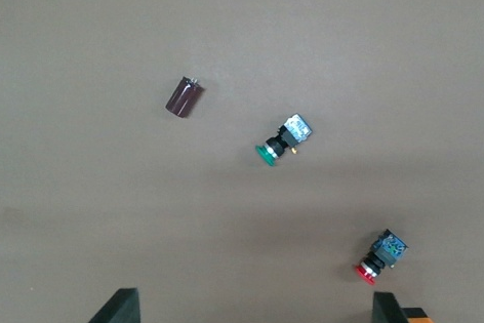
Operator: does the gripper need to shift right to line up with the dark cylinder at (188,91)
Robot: no
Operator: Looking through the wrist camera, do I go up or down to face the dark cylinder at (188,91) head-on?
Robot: up
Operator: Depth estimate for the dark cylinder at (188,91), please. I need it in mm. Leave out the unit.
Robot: 544
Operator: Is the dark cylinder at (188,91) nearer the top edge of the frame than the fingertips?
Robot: yes
